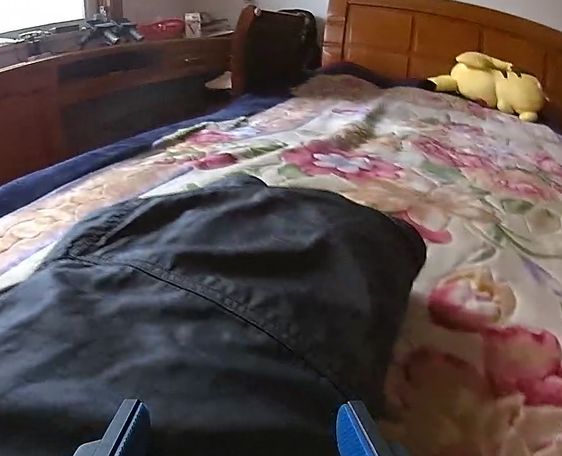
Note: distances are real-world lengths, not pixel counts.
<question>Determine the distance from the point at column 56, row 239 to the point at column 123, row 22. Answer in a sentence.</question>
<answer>The distance separating the point at column 56, row 239 and the point at column 123, row 22 is roughly 58 inches.</answer>
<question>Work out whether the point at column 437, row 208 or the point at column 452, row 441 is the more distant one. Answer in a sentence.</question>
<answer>Given the point at column 437, row 208 and the point at column 452, row 441, the farther one from the lens is the point at column 437, row 208.</answer>
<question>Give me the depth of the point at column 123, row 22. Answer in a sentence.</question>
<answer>The point at column 123, row 22 lies at roughly 60 inches from the camera.</answer>
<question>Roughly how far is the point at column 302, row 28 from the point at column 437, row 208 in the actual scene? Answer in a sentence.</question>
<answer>distance from the point at column 302, row 28 to the point at column 437, row 208 is roughly 49 inches</answer>
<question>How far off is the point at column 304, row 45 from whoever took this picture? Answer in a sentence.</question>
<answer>The distance between the lens and the point at column 304, row 45 is 66 inches.</answer>
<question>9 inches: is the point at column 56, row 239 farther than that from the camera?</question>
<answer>yep</answer>
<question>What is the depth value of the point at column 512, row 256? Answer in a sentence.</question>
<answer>The point at column 512, row 256 has a depth from the camera of 18 inches.</answer>
